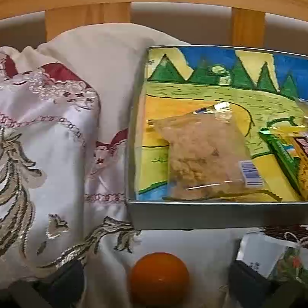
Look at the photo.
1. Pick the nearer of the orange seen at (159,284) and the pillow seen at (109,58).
the orange
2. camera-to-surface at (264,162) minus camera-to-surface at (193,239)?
5.8 cm
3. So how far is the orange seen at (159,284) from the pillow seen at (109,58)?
26.4 cm
